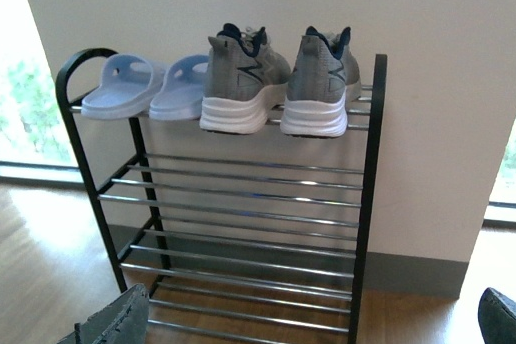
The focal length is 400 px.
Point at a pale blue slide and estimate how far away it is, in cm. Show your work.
Position in the image: (177, 101)
Endpoints: (174, 119), (182, 59)
Span in the image = √((182 - 174)² + (119 - 59)²) = 61 px
Physical span ≈ 8.8 cm
Distance = focal length × physical span / span in the image = 400 × 8.8 / 61 = 57.7 cm
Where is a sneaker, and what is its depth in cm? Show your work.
Position in the image: (246, 78)
Endpoints: (241, 133), (252, 30)
Span in the image = √((252 - 241)² + (133 - 30)²) = 104 px
Physical span ≈ 13.3 cm
Distance = focal length × physical span / span in the image = 400 × 13.3 / 104 = 51.2 cm
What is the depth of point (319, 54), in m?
0.48
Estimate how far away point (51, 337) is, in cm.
89.1
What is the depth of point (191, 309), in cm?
91.7
